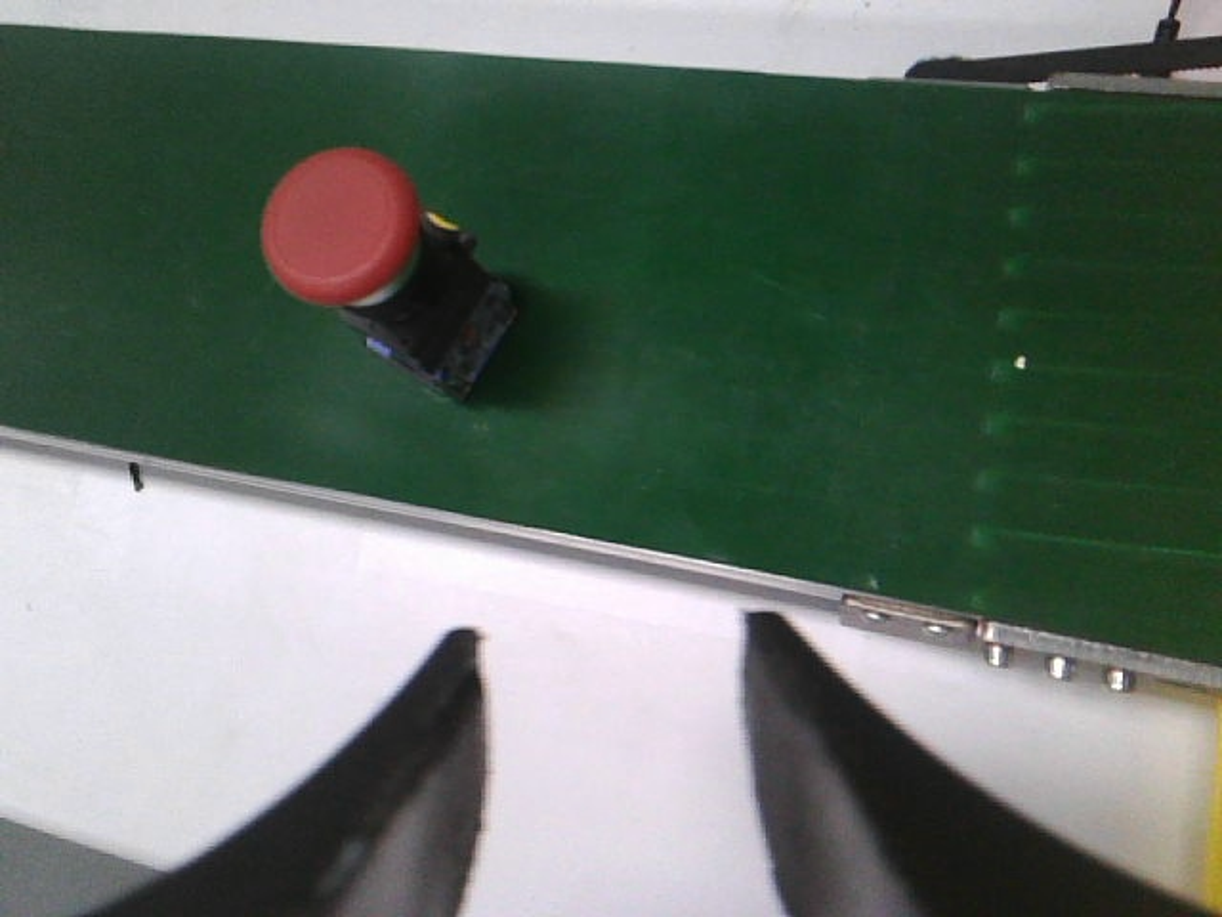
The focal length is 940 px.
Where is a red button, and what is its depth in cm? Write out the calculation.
Position in the image: (340, 218)
Opposite edges: (262, 226), (419, 226)
Apparent size = 419 - 262 = 157 px
Real size ≈ 3.4 cm
Depth = focal length × real size / apparent size = 940 × 3.4 / 157 = 20.4 cm
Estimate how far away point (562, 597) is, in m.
0.330
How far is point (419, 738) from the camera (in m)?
0.086
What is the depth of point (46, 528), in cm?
38.0
